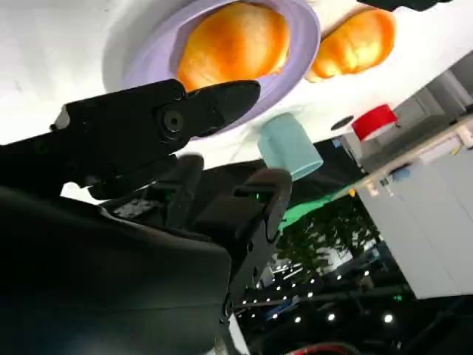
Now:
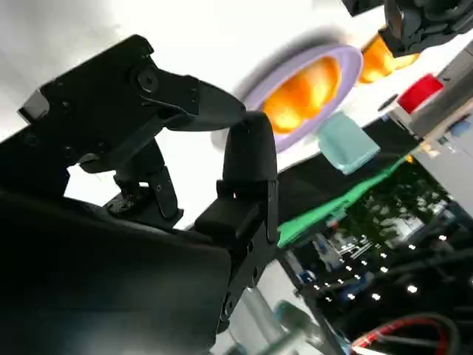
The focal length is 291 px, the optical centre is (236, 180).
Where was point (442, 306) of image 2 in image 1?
[354, 337]
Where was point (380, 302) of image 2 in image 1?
[300, 326]
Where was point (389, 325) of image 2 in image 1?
[304, 349]
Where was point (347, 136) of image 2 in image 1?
[292, 141]
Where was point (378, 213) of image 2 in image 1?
[316, 240]
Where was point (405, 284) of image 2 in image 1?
[326, 312]
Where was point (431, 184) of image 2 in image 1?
[367, 222]
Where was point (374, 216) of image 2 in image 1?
[311, 242]
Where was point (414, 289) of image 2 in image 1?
[334, 318]
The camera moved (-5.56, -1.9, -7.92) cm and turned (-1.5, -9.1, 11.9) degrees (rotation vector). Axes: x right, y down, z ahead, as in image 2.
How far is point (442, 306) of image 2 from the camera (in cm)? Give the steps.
In image 1: (354, 337)
Lens distortion: small
Without the rotation = (354, 337) rotated by (1.5, 9.1, -11.9) degrees = (442, 306)
Shift in x = 442 - 442 = 0 px, too small to triangulate
Estimated depth: about 396.9 cm
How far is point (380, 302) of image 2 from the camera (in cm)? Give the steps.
In image 1: (300, 326)
Lens distortion: small
Without the rotation = (300, 326) rotated by (1.5, 9.1, -11.9) degrees = (379, 303)
Shift in x = 379 - 380 = -1 px, too small to triangulate
Estimated depth: about 451.0 cm
